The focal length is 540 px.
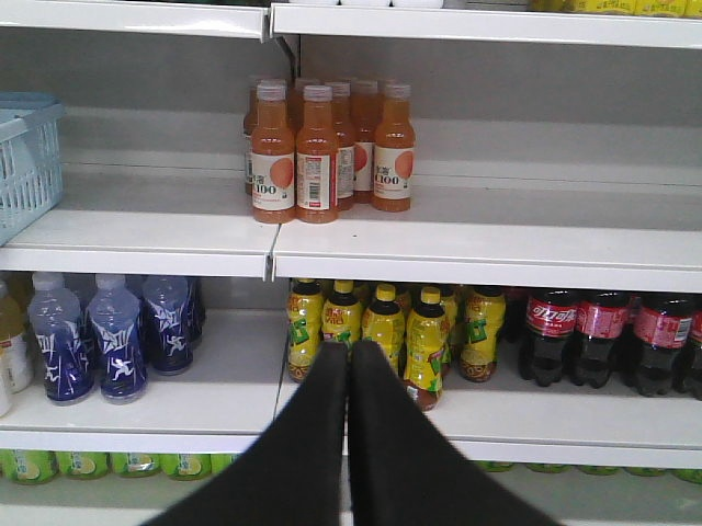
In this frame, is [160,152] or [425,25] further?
[160,152]

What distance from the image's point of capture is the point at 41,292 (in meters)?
0.814

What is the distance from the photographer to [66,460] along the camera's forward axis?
103.3 cm

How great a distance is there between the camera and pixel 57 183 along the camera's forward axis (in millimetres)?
836

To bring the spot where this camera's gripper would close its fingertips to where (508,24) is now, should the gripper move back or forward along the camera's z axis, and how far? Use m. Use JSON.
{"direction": "forward", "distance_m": 0.473}

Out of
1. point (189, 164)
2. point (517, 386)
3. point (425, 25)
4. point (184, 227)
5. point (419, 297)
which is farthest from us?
point (189, 164)

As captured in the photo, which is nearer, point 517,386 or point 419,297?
point 419,297

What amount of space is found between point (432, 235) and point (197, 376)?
483 millimetres

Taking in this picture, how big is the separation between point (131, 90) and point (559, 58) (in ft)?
2.475

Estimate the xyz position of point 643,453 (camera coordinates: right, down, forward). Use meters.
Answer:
(0.450, 0.317, 0.834)

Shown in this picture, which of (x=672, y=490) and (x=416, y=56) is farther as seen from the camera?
(x=672, y=490)

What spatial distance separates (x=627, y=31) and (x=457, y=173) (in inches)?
17.82

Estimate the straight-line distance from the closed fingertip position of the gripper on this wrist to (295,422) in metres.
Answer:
0.038

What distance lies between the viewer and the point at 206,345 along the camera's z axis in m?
1.035

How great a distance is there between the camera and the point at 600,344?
36.15 inches

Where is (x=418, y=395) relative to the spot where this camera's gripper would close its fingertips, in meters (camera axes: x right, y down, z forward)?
(0.111, 0.209, 0.749)

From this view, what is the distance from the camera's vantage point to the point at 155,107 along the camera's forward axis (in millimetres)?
983

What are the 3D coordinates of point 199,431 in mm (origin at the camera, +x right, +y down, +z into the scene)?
(-227, 283, 832)

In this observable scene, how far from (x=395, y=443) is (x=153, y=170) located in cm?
102.5

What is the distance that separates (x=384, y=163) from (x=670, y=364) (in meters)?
0.584

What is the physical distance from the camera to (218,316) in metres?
1.128

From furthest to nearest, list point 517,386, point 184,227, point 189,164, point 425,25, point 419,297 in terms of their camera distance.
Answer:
point 189,164
point 517,386
point 419,297
point 184,227
point 425,25

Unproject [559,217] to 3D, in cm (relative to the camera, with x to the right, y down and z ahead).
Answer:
(34.3, -4.6, 88.4)

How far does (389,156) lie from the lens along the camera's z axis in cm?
85.1

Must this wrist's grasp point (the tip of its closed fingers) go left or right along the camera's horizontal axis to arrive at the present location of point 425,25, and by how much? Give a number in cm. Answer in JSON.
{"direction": "right", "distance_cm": 8.3}

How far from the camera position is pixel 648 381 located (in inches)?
36.51

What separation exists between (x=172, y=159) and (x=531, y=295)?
686 millimetres
